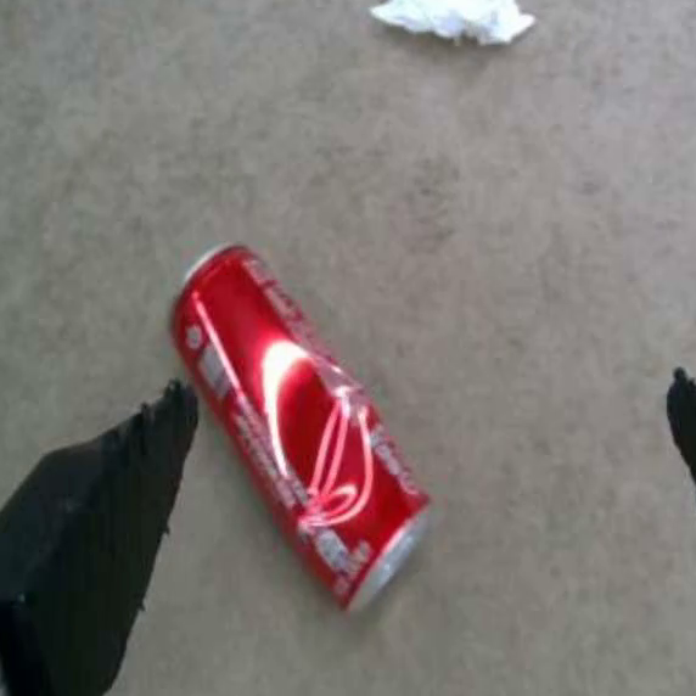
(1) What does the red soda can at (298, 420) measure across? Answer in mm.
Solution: 63 mm
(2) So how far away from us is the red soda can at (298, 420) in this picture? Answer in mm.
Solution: 275 mm
